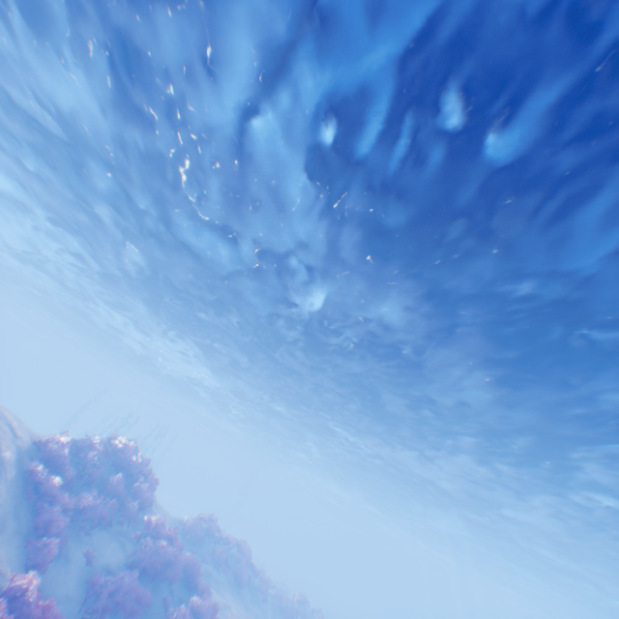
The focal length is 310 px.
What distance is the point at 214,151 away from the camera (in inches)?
405

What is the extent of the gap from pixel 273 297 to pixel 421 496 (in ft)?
92.8

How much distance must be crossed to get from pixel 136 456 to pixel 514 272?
57.9ft

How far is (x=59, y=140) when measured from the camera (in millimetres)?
13406

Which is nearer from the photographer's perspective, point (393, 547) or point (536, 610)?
point (536, 610)

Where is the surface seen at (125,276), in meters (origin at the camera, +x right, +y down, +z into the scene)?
(-12.81, -2.32, 21.52)

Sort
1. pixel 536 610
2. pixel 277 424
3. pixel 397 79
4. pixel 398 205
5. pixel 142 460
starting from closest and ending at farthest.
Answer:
pixel 397 79 < pixel 398 205 < pixel 142 460 < pixel 277 424 < pixel 536 610

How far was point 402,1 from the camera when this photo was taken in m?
5.82

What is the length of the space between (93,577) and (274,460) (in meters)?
49.4

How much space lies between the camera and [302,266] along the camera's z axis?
41.7 feet

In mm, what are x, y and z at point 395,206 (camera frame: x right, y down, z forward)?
(2485, -2990, 8984)

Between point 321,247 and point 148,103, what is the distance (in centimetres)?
727

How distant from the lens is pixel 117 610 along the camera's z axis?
9.91 meters

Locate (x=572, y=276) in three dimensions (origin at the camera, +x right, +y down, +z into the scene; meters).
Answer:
(7.03, -0.89, 8.29)

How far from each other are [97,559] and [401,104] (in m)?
16.5

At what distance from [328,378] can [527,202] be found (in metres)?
14.7

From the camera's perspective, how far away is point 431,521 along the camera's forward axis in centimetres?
3766

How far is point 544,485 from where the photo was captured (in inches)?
706

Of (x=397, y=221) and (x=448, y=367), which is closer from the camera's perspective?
(x=397, y=221)

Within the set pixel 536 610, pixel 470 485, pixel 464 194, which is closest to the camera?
pixel 464 194

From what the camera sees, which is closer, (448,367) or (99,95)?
(99,95)

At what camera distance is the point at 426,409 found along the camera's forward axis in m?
17.3

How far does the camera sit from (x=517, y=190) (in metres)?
7.33
